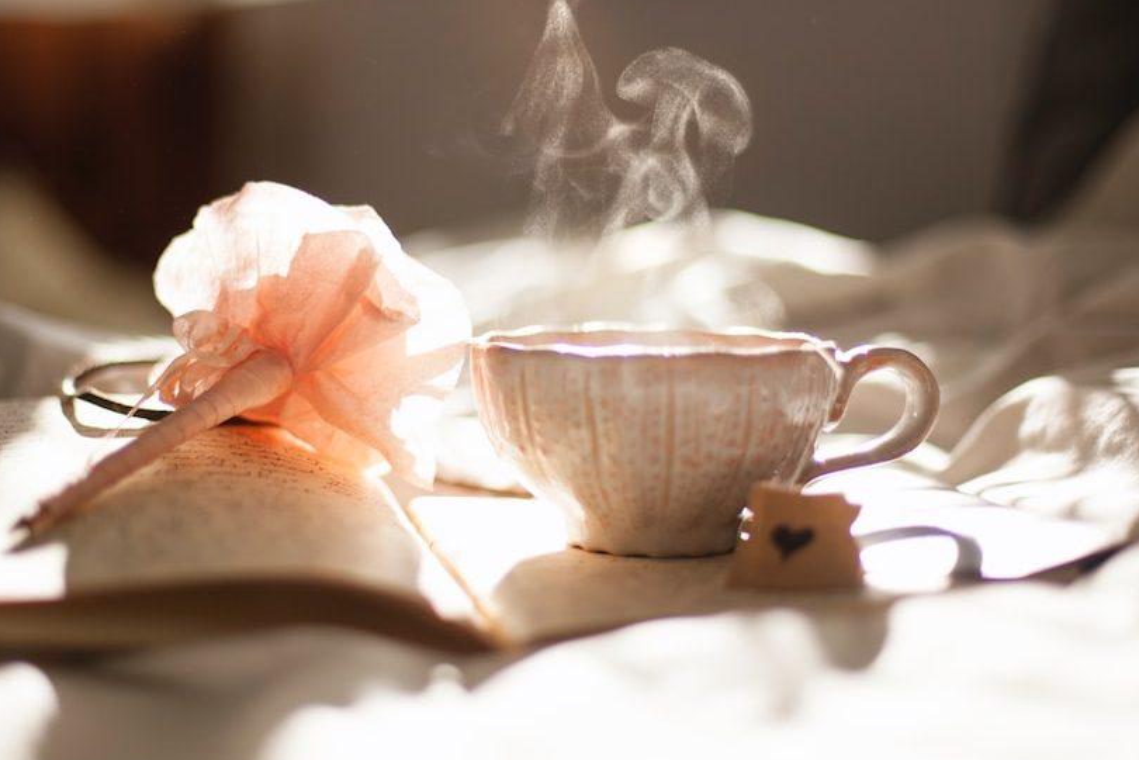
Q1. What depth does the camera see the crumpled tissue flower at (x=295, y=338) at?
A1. Around 0.602 metres.

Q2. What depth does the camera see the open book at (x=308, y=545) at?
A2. Around 0.498 metres.

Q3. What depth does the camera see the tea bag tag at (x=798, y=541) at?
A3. Around 0.510 metres.

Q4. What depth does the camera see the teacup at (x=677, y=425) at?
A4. Around 0.543 metres.

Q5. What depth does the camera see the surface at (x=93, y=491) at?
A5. Around 0.521 metres.

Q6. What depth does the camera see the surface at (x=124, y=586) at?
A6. Around 0.477 metres.

